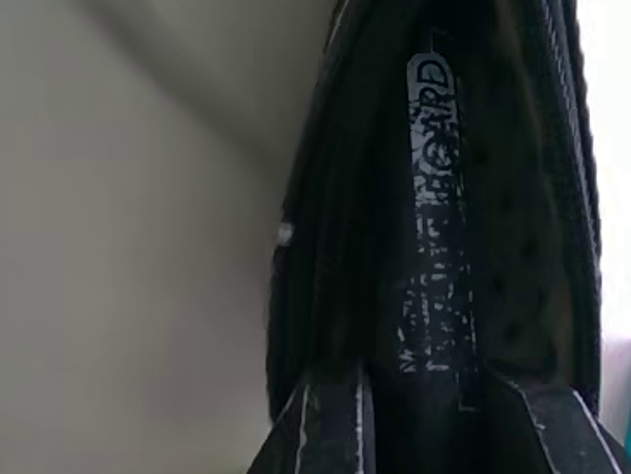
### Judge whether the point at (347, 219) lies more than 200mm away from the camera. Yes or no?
no

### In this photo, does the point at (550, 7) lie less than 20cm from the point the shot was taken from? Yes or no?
yes

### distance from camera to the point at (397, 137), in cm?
10.5cm

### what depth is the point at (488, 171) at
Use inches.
4.2in

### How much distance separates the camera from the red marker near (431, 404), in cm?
8.6cm

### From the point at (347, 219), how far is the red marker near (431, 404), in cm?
2.9cm

